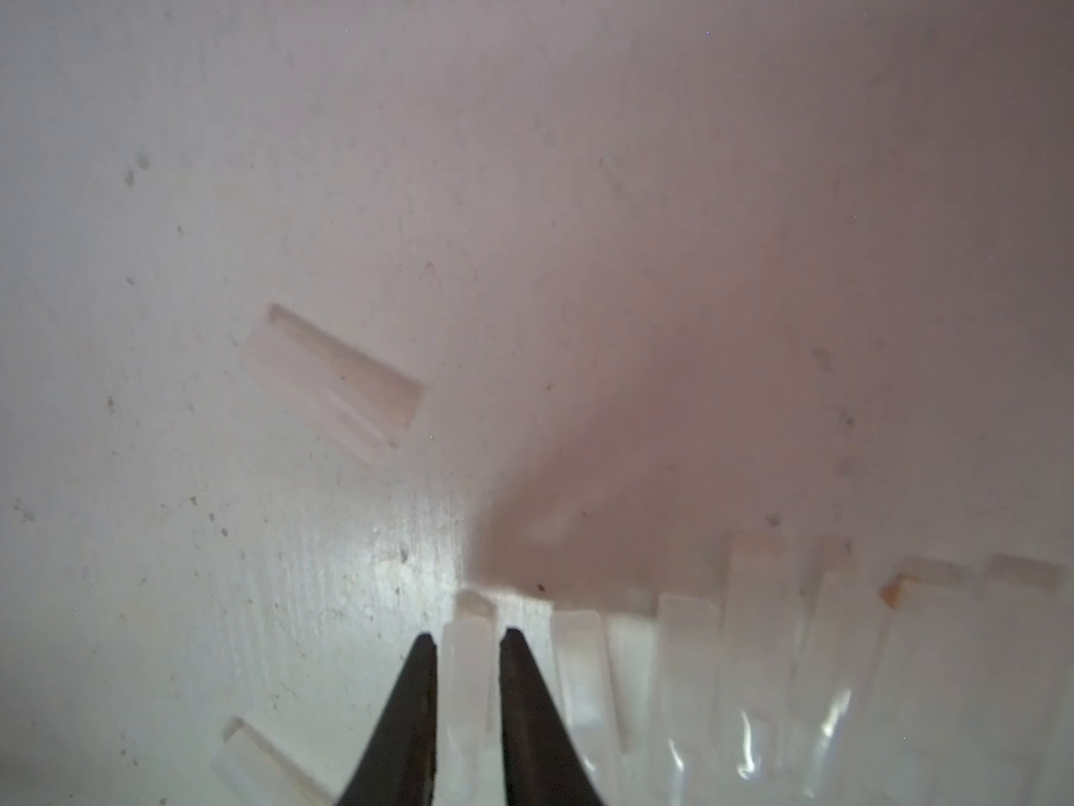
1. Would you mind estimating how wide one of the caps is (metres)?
about 0.020 meters
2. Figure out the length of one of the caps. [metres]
about 0.043 meters
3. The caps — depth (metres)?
about 0.107 meters
